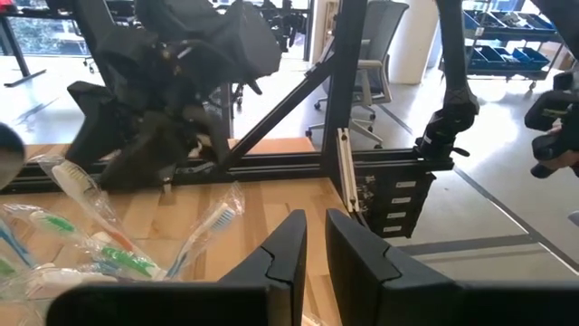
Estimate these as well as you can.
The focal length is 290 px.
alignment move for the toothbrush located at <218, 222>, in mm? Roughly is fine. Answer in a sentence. Lining the jaws up with the toothbrush located at <218, 222> requires a translation of 73 mm to the left and 76 mm down.
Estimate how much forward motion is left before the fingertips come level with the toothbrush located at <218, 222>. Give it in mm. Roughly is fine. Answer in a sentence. Counting only the direction the gripper points, the toothbrush located at <218, 222> is ahead of the jaw tips by 123 mm.
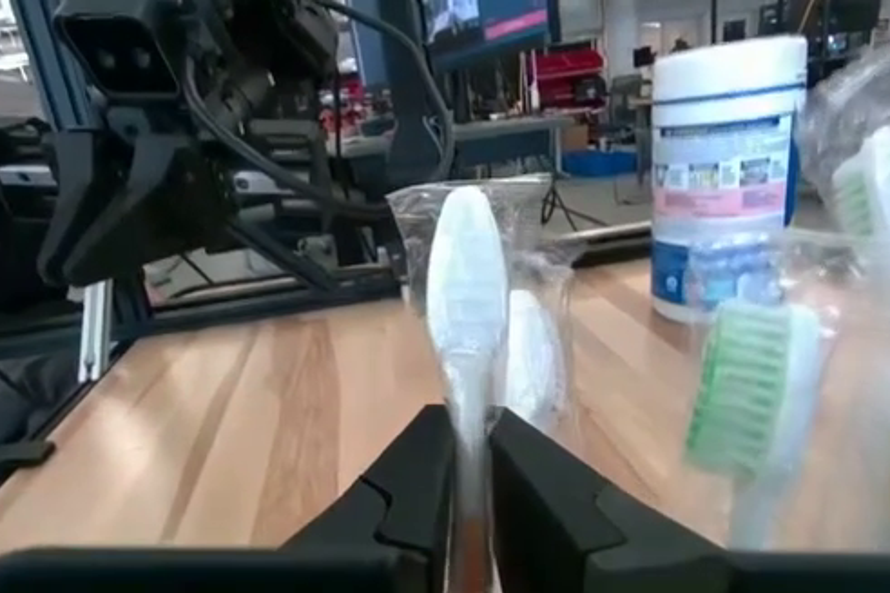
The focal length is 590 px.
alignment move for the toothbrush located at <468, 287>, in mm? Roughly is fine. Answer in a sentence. Lining the jaws up with the toothbrush located at <468, 287> requires a translation of 0 mm to the right and 25 mm up.
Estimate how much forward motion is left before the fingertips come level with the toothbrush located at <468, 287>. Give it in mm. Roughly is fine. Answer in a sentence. Counting only the direction the gripper points, the toothbrush located at <468, 287> is ahead of the jaw tips by 9 mm.
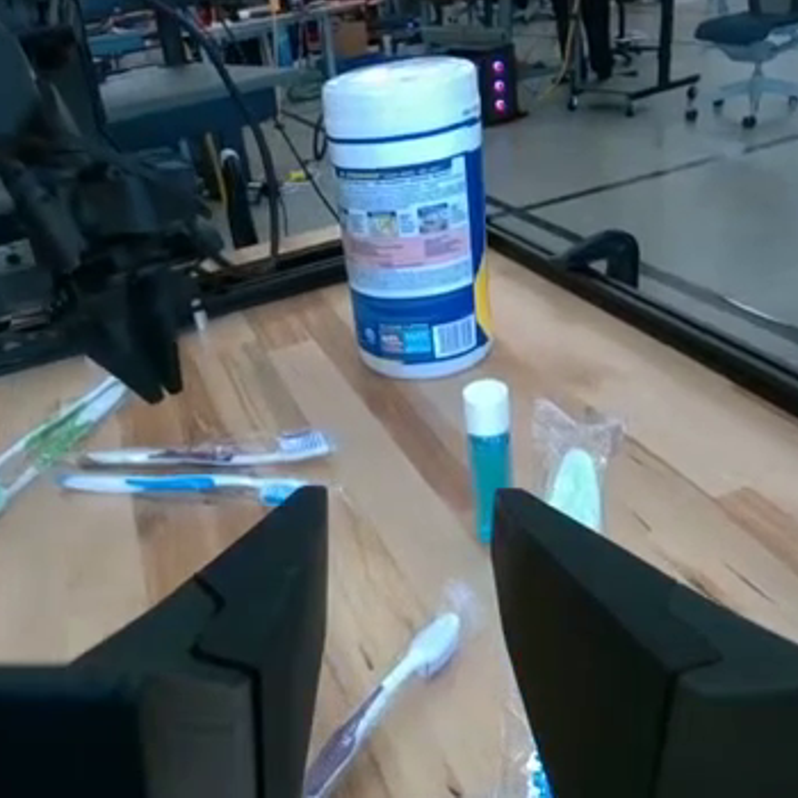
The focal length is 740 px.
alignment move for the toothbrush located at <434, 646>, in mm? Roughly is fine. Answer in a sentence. Lining the jaws up with the toothbrush located at <434, 646> requires a translation of 32 mm to the right and 171 mm down.
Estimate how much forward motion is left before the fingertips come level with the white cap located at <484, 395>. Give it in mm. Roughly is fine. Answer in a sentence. Counting only the direction the gripper points, the white cap located at <484, 395> is ahead of the jaw tips by 246 mm.
